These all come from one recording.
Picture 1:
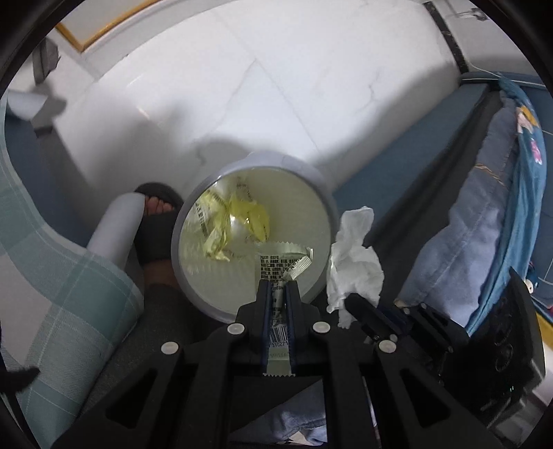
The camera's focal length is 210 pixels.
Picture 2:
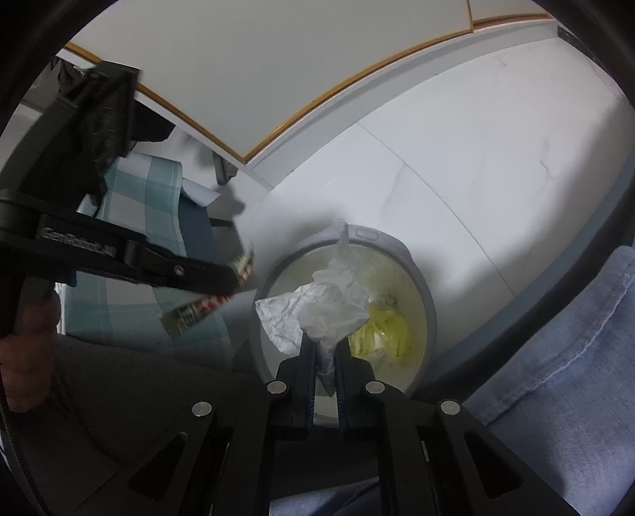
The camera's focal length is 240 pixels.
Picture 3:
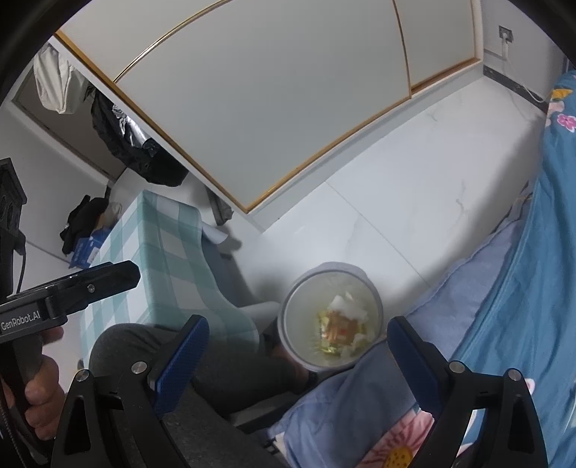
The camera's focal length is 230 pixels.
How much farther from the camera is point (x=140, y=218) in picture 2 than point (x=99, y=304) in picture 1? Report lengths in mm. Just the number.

197

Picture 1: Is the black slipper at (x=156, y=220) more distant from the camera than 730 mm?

no

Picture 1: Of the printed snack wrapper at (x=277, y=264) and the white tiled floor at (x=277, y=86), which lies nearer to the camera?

printed snack wrapper

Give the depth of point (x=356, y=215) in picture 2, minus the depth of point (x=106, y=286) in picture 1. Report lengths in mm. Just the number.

366

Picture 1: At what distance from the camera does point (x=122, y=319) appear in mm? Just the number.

160

